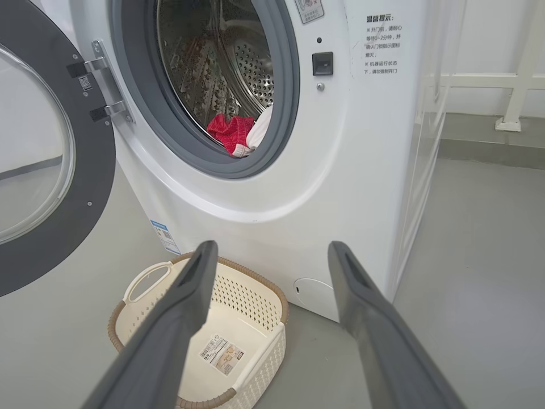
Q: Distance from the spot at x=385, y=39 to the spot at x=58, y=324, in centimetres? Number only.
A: 86.3
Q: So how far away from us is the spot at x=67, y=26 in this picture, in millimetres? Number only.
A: 468
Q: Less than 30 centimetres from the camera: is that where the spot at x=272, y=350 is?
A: No
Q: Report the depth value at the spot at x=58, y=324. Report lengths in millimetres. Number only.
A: 643
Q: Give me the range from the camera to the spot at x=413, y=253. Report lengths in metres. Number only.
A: 0.683
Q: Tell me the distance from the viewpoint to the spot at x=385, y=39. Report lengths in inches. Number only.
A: 9.8
